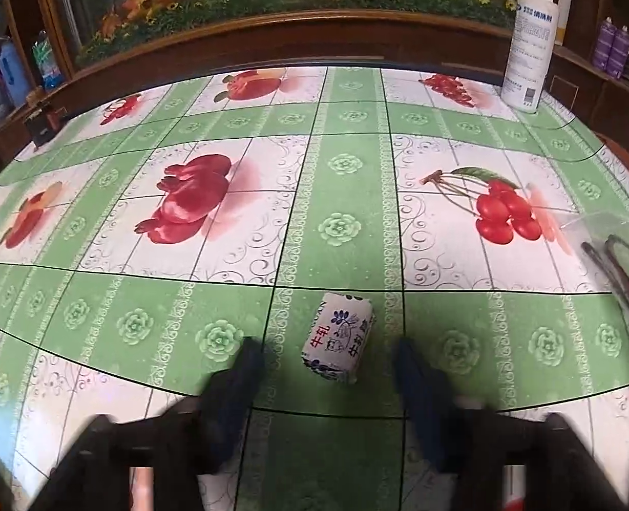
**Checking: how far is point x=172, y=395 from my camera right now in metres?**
About 0.116 m.

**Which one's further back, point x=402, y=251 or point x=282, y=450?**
Point x=402, y=251.

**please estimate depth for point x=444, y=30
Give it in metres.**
About 0.734 m.

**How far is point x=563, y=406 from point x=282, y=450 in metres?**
About 0.123 m.

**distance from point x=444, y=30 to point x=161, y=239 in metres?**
About 1.016 m.

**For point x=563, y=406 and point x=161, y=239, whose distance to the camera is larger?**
Point x=161, y=239.

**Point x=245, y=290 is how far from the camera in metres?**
About 0.148 m.

